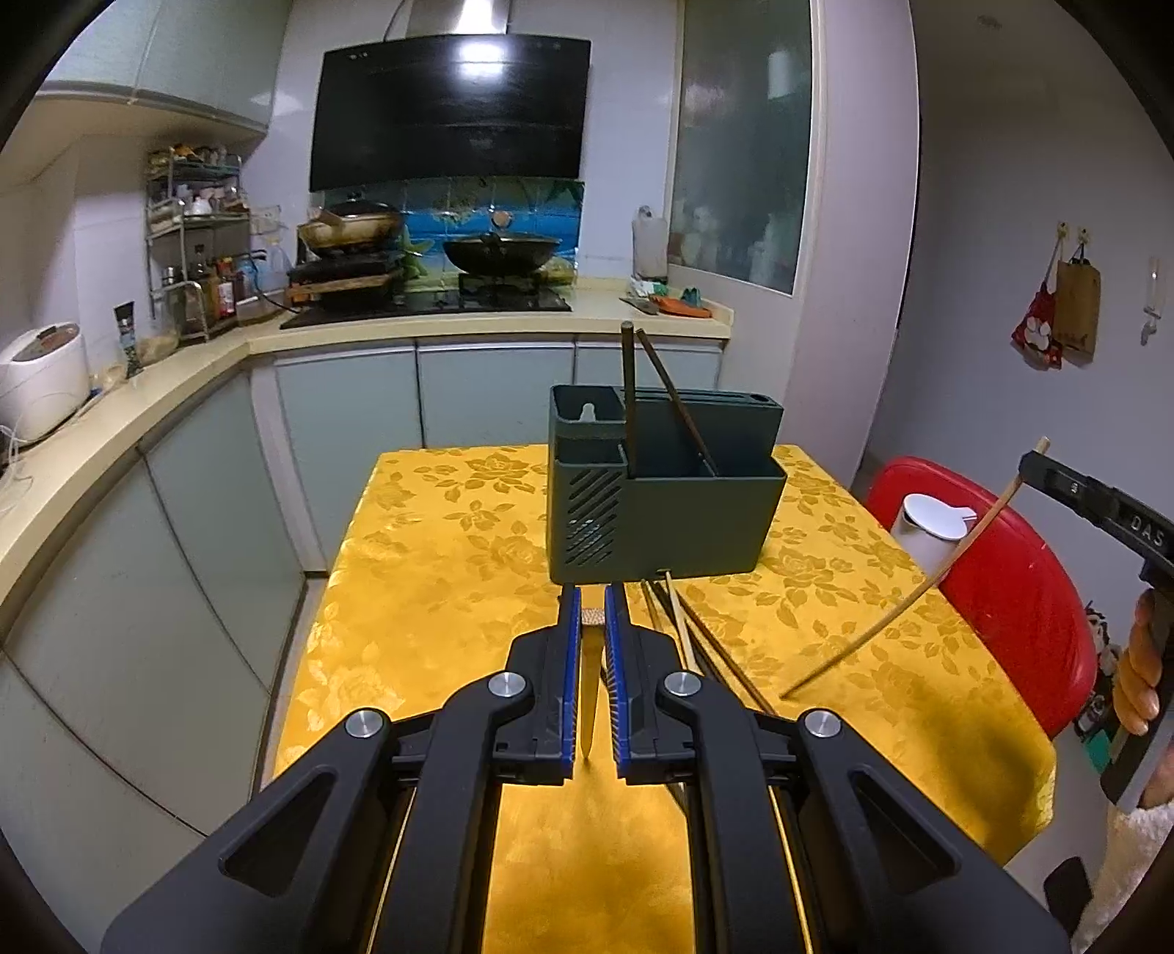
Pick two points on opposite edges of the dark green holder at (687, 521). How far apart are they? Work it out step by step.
Physical size ≈ 15.7 cm
Edges: (665, 569), (668, 396)
Size in the image = √((668 - 665)² + (569 - 396)²) = 173 px
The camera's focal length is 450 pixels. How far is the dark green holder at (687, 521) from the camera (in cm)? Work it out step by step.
Depth = focal length × physical size / size in the image = 450 × 15.7 / 173 = 40.8 cm
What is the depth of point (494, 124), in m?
0.99
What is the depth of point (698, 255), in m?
1.20
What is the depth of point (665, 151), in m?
1.23
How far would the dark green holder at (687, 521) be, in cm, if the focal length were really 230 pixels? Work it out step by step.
Depth = focal length × physical size / size in the image = 230 × 15.7 / 173 = 20.9 cm
